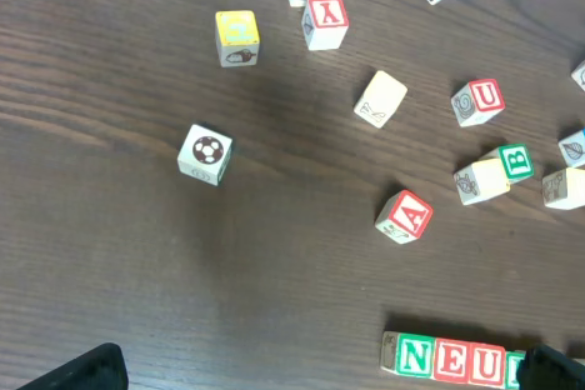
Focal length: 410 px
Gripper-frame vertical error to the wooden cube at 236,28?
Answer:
up 7.1 cm
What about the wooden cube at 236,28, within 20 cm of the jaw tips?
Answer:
no
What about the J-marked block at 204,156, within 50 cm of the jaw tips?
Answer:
yes
